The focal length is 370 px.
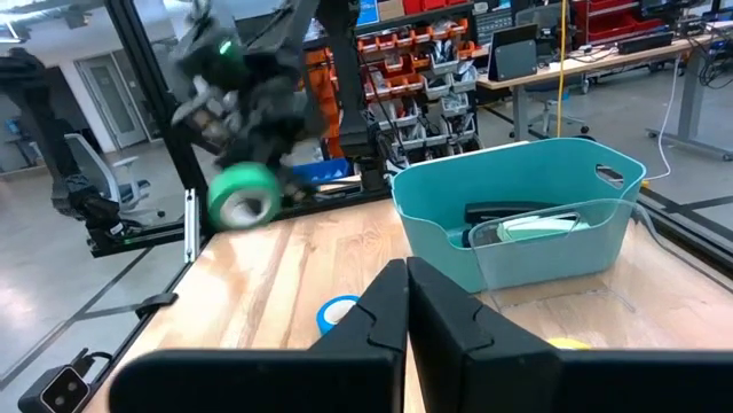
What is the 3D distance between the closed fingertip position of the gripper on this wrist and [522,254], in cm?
34.1

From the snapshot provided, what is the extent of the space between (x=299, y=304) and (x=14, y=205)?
5.443 m

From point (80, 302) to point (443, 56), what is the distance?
2752 millimetres

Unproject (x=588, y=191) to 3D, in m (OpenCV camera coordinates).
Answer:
(0.302, -0.024, 0.503)

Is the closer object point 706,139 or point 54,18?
point 706,139

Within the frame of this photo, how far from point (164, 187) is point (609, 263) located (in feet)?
12.104

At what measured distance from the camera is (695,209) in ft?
6.899

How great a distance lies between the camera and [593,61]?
221.7cm

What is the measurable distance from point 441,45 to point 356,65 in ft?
5.705

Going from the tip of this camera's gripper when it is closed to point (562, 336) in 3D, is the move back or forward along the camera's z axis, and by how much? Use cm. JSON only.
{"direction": "forward", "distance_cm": 25.7}

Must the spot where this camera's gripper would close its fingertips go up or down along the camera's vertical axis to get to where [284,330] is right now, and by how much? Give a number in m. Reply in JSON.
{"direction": "down", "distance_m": 0.136}

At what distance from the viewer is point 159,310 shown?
57.0cm

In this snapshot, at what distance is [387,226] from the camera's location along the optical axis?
2.176 ft

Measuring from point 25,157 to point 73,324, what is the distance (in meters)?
3.203

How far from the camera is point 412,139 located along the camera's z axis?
239.3 centimetres

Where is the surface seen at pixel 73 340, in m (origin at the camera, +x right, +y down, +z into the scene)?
(-1.580, 0.707, 1.963)

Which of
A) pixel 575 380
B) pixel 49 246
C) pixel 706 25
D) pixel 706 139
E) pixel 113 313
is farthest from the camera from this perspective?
pixel 49 246

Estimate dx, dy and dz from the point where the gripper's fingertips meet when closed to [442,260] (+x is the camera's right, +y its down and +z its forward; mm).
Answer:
(74, 41, 311)

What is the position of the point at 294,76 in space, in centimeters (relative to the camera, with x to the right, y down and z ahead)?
(-9.4, -17.0, 47.5)

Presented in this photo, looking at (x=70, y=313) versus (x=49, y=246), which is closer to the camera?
(x=70, y=313)

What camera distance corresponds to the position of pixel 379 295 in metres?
0.079

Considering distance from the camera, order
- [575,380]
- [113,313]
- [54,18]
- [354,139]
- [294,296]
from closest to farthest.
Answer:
[575,380]
[294,296]
[354,139]
[113,313]
[54,18]

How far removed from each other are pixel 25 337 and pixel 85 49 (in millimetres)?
3399

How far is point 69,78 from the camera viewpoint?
407.4 centimetres

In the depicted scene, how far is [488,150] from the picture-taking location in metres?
0.550

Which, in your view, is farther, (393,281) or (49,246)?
(49,246)

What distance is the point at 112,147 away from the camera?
432.2 centimetres
